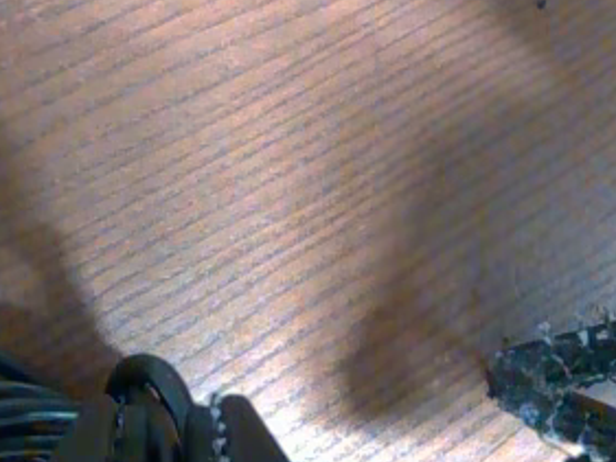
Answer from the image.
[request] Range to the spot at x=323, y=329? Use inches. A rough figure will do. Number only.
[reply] 7
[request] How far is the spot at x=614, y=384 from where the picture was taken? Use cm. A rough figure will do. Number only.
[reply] 21
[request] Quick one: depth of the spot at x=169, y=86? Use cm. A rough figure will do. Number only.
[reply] 16
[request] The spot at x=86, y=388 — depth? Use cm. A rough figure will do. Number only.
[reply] 15
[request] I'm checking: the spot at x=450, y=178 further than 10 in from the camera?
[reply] No.
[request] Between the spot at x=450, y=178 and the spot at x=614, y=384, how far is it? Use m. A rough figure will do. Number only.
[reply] 0.07
